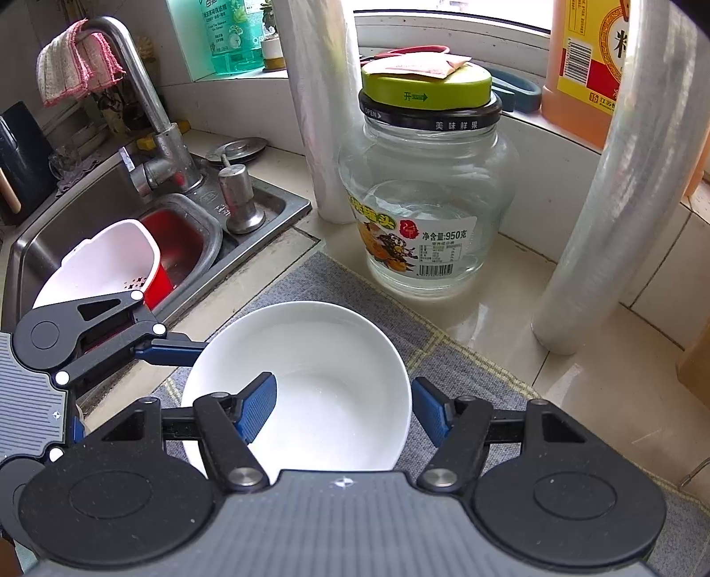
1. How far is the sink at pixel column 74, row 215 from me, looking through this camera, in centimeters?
The z-distance from the camera to the sink at pixel column 74, row 215 is 55.2 cm.
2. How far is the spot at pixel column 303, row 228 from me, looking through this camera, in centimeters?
The z-distance from the camera to the spot at pixel column 303, row 228 is 30.1 cm.
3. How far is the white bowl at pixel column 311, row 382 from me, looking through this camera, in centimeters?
The z-distance from the camera to the white bowl at pixel column 311, row 382 is 16.9 cm.
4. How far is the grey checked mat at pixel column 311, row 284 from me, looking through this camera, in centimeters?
The z-distance from the camera to the grey checked mat at pixel column 311, row 284 is 25.5 cm.
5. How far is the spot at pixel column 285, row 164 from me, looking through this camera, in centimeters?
The z-distance from the camera to the spot at pixel column 285, row 164 is 38.3 cm.
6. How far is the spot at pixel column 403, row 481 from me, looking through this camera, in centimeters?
The z-distance from the camera to the spot at pixel column 403, row 481 is 5.6 cm.
